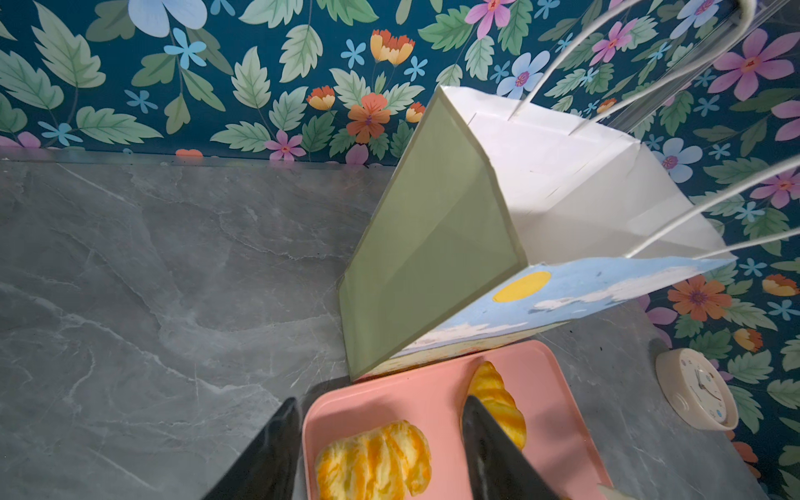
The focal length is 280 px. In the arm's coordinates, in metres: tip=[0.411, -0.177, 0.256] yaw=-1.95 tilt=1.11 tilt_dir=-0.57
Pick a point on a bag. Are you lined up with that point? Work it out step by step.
Bag: pixel (432, 242)
Where the gripper would land if lowered vertically: (297, 446)
Offset right in the picture ≈ 0.038 m
Offset up in the picture ≈ 0.087 m
Picture right, in the arm's axes = (cos(yaw), sin(yaw)) = (cos(-1.95), sin(-1.95)) = (-0.370, -0.929)
Picture up, in the arm's axes = (-sin(yaw), cos(yaw)) = (0.929, -0.370)
Move = offset right × picture right + offset up × picture up = 0.038 × (-0.370, -0.929) + 0.087 × (0.929, -0.370) = (0.067, -0.067) m
Goal = tip + move = (0.411, -0.177) + (0.067, -0.067) = (0.478, -0.244) m
Length of the move = √(0.067² + (-0.067)²) = 0.095 m
Lined up (within 0.02 m)? 0.095 ≥ 0.02, so no
